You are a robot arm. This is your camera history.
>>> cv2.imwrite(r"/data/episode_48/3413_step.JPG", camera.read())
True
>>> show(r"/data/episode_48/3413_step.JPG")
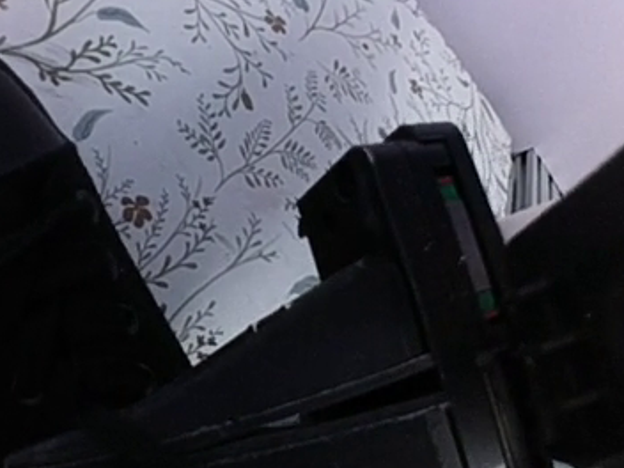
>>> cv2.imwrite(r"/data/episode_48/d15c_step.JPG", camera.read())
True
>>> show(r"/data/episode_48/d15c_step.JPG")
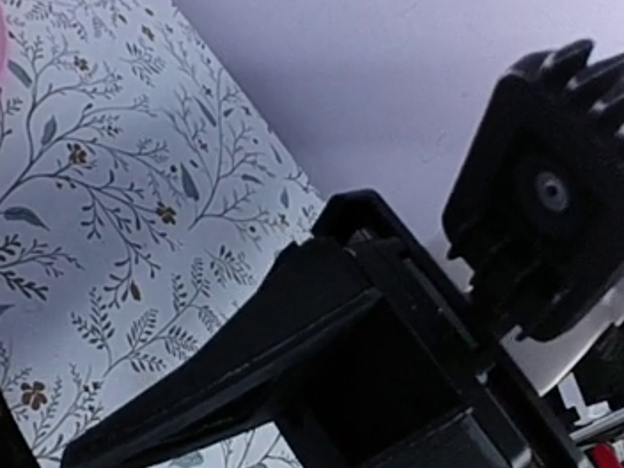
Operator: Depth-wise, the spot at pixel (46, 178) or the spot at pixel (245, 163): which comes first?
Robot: The spot at pixel (46, 178) is the nearer one.
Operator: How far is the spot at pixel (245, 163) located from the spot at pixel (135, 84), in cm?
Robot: Around 13.1 cm.
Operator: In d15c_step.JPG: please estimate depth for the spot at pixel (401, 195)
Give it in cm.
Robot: Approximately 68.7 cm.
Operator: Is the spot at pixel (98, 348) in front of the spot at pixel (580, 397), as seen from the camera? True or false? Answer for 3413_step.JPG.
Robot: false
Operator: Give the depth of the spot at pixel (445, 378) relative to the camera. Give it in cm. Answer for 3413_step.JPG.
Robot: 10.2 cm.
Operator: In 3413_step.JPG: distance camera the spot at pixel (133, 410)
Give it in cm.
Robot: The camera is 9.6 cm from the spot at pixel (133, 410).
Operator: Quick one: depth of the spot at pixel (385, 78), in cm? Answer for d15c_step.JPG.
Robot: Estimated at 63.6 cm.
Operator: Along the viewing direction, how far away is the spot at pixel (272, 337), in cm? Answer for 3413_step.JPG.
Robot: Estimated at 10.1 cm.
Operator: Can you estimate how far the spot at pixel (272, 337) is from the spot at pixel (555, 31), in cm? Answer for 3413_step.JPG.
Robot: Just about 60.2 cm.
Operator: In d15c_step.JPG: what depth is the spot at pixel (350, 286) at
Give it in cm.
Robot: The spot at pixel (350, 286) sits about 14.1 cm away.
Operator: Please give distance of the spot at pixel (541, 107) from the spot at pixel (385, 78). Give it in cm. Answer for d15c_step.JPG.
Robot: About 57.1 cm apart.
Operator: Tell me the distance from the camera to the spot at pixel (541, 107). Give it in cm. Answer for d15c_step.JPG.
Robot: Around 8.7 cm.
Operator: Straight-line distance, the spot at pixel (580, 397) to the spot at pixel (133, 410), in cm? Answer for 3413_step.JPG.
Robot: Roughly 7.0 cm.
